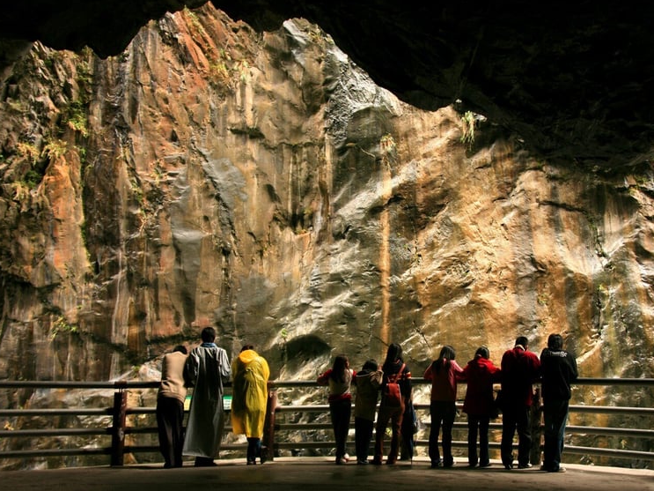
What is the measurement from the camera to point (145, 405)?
15.9 meters

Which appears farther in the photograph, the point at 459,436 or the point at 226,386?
the point at 459,436

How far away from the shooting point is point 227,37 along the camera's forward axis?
733 inches

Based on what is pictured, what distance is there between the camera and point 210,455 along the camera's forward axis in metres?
9.19

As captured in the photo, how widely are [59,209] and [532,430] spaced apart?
1241 centimetres

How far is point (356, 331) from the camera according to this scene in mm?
16149

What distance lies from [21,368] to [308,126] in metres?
9.39

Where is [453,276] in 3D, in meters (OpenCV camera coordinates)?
(2.98, 0.72, 16.07)

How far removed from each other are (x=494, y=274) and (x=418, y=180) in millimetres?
3054

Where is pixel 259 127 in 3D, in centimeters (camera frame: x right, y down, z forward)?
(-181, -314, 1804)

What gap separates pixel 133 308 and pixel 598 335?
426 inches

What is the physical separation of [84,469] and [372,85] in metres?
12.3

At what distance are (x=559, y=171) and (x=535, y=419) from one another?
8.62 meters

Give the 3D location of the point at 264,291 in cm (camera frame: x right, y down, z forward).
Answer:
(-157, 115, 1698)

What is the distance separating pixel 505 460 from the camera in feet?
29.9

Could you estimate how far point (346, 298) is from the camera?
16395 mm

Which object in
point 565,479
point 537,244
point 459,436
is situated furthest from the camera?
point 537,244

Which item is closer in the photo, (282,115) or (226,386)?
(226,386)

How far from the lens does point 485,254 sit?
52.9 feet

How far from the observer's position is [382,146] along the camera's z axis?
17.6m

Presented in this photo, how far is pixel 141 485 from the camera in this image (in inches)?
294

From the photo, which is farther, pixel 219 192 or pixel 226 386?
pixel 219 192

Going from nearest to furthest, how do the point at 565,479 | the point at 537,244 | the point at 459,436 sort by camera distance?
the point at 565,479, the point at 459,436, the point at 537,244
